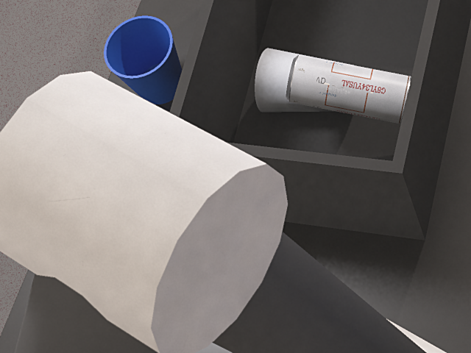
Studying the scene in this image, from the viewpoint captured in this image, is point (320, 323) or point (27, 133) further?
point (320, 323)

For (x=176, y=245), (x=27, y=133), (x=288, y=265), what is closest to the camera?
(x=176, y=245)

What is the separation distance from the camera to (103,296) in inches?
23.44

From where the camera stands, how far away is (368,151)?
1.448m

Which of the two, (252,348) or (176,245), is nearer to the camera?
(176,245)

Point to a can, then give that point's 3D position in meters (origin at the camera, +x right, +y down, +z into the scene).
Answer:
(347, 88), at (0.121, -0.095, 1.369)

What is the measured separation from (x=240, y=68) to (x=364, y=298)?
317 mm

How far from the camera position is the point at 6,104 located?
8.477 ft

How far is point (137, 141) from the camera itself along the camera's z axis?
600 mm

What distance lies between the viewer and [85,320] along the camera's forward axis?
2.027 ft

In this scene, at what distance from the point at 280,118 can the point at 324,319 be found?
2.313 feet

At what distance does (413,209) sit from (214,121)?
260 mm

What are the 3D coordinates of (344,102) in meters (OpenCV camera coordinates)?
(0.119, -0.080, 1.375)

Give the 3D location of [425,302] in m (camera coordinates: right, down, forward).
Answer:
(0.204, 0.135, 1.355)

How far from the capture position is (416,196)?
1317mm

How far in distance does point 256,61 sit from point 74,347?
3.121 ft

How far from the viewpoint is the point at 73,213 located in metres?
0.594

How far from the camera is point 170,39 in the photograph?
1.485 meters
